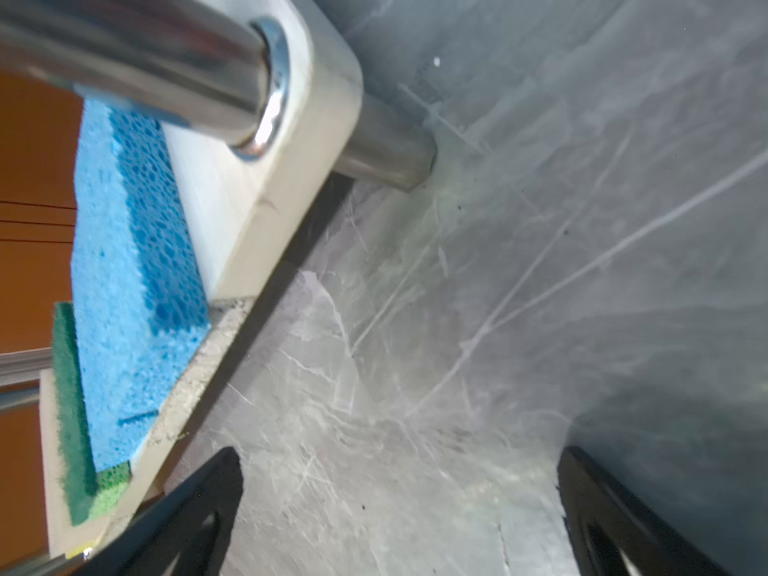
The range from the camera to the skewed blue sponge is 9.7cm.
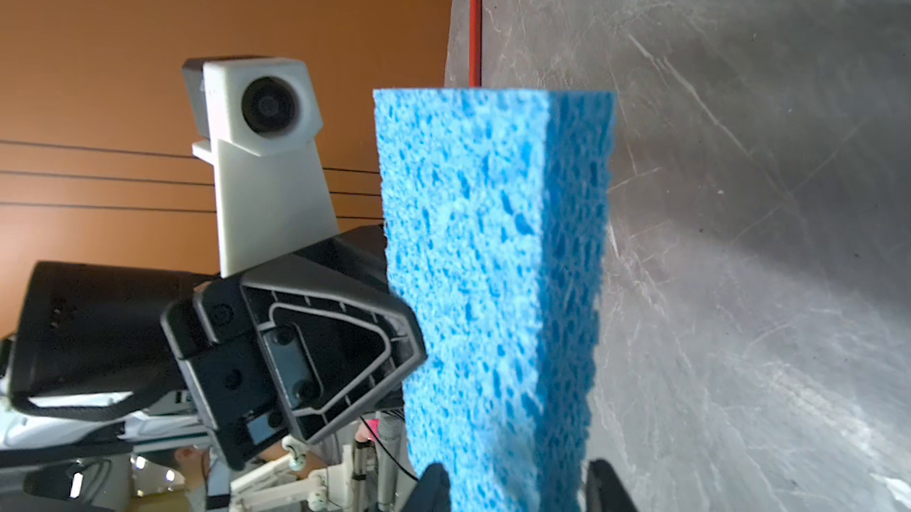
The range from the camera to the skewed blue sponge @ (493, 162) is 9.9cm.
